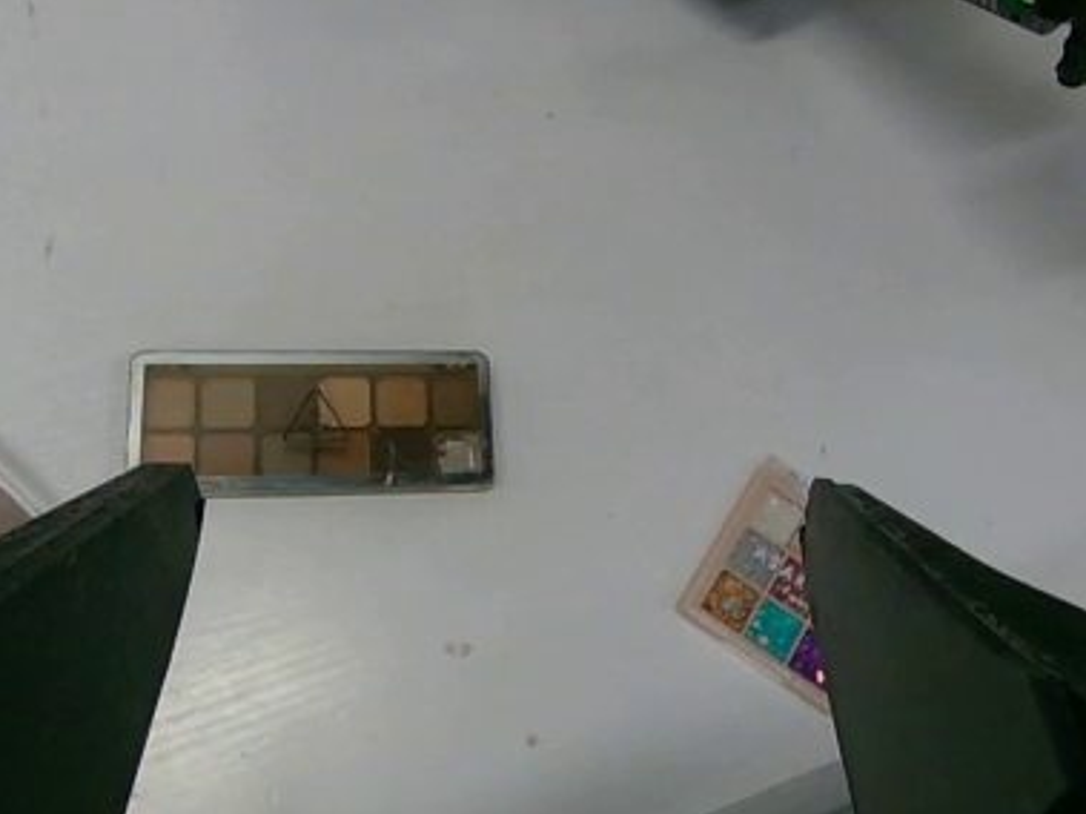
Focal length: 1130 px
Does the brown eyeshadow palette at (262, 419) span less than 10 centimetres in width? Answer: Yep
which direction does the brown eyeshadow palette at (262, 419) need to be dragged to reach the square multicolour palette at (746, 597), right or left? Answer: Right
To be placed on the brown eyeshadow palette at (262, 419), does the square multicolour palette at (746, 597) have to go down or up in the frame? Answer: Up
